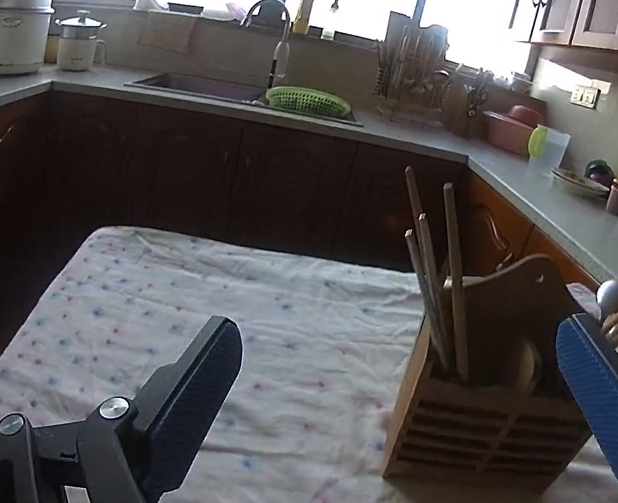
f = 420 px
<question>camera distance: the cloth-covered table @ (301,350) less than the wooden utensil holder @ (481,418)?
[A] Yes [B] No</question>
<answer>[B] No</answer>
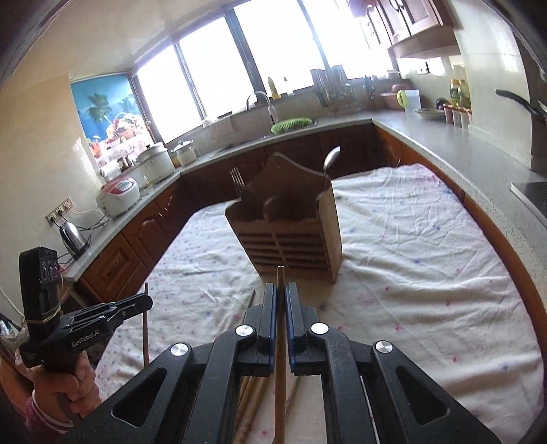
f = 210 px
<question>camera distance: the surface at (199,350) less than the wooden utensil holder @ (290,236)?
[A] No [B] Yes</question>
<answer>[B] Yes</answer>
